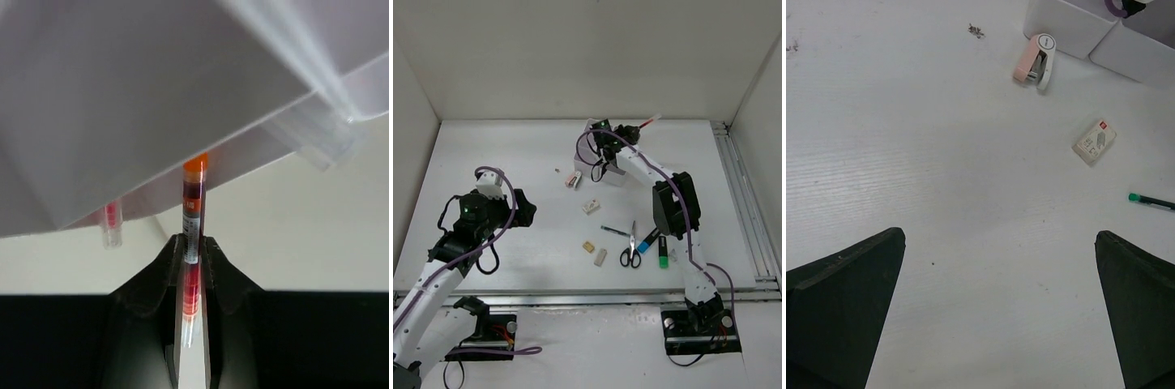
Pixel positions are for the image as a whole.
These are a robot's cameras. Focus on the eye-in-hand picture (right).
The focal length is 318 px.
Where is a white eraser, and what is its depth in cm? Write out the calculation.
Location: (1095, 142)
Edge pixels: (1085, 132), (1104, 150)
Span in the image = √((1104 - 1085)² + (150 - 132)²) = 26 px
Physical span ≈ 3.2 cm
Depth = focal length · physical span / span in the image = 318 · 3.2 / 26 = 39.1 cm
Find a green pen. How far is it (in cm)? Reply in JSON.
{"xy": [1163, 203], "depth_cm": 39.8}
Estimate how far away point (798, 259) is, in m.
0.276
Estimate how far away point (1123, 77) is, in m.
0.436
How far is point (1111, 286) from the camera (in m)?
0.126
